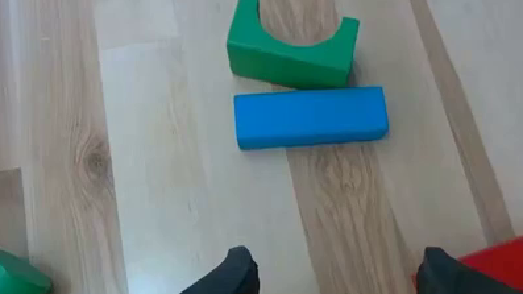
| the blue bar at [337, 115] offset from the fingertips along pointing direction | 4.5 in |
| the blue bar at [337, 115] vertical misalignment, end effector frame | 0.8 in up |
